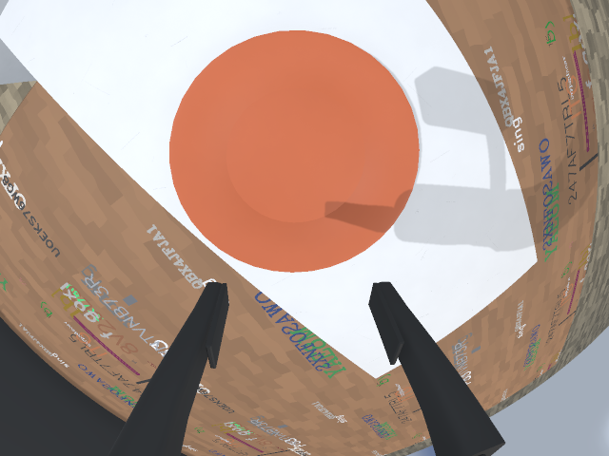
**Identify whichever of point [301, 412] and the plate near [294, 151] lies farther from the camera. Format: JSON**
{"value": "point [301, 412]"}

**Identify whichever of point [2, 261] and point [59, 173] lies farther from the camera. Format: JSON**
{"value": "point [2, 261]"}

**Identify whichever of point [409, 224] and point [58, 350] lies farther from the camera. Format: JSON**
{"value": "point [58, 350]"}

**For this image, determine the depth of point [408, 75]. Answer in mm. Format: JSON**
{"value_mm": 188}

